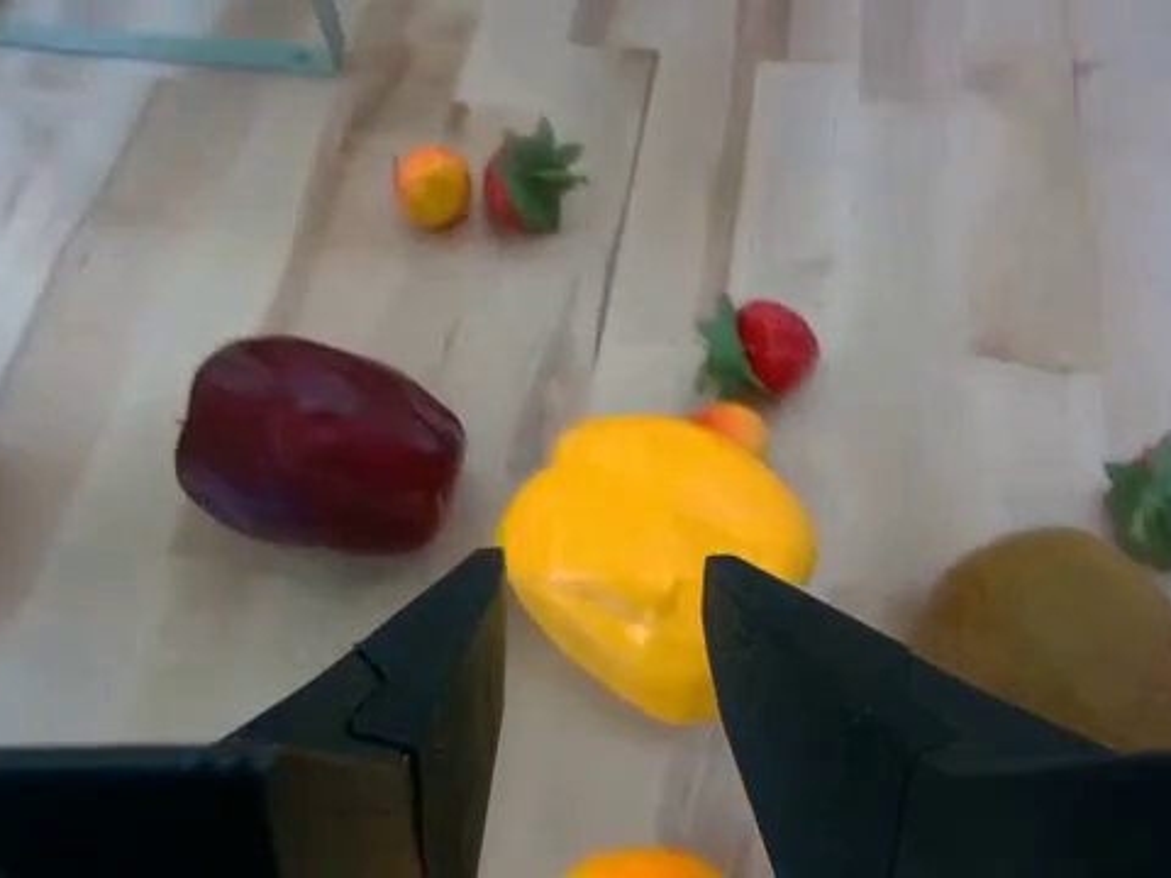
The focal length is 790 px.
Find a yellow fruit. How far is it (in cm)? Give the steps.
Pixel: (433, 179)
Edge pixels: (431, 147), (431, 230)
Size in the image = 230 - 147 = 83 px
Actual size ≈ 3.1 cm
Depth = focal length · actual size / size in the image = 790 · 3.1 / 83 = 29.5 cm
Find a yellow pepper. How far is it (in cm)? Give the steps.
Pixel: (650, 498)
Edge pixels: (578, 661), (728, 439)
Size in the image = √((728 - 578)² + (661 - 439)²) = 268 px
Actual size ≈ 7.0 cm
Depth = focal length · actual size / size in the image = 790 · 7.0 / 268 = 20.6 cm
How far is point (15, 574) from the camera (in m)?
0.270
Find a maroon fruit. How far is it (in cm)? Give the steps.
Pixel: (318, 452)
Edge pixels: (189, 416), (454, 482)
Size in the image = √((454 - 189)² + (482 - 416)²) = 273 px
Actual size ≈ 7.7 cm
Depth = focal length · actual size / size in the image = 790 · 7.7 / 273 = 22.3 cm
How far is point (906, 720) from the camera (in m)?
0.062
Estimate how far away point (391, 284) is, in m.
0.310
